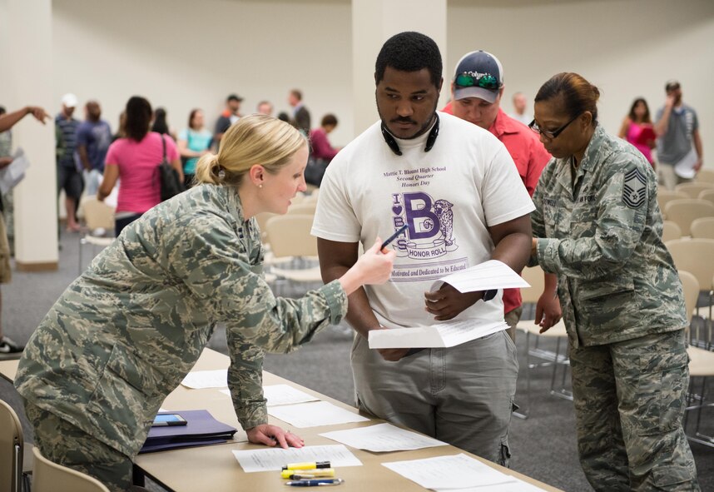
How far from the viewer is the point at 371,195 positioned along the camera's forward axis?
237 centimetres

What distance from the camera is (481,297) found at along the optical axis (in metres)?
2.30

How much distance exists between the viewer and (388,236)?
237 centimetres

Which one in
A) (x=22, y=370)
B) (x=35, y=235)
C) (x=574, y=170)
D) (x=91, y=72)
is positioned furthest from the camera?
(x=91, y=72)

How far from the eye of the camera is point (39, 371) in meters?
1.94

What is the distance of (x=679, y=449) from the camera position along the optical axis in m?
2.76

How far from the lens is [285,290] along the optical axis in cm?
805

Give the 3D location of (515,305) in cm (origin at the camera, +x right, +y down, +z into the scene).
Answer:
(55, 21, 304)

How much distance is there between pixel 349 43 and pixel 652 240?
44.9 ft

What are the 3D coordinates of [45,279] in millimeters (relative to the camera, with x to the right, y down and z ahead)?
(-3138, 335, 8828)

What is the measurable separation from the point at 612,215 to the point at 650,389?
1.85 ft

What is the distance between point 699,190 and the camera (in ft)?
29.3

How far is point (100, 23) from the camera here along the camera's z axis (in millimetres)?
14297

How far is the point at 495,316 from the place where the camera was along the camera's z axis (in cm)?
239

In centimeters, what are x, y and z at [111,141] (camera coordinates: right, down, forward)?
(-364, -154, 1298)

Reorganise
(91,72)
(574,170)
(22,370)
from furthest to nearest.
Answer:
(91,72) → (574,170) → (22,370)

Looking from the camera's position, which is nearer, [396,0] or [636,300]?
[636,300]

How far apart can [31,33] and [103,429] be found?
7.75 m

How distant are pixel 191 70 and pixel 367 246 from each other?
13318mm

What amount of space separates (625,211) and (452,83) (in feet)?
3.07

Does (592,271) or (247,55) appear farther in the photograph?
(247,55)

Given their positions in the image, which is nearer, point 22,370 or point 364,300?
point 22,370

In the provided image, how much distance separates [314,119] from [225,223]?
1443 cm
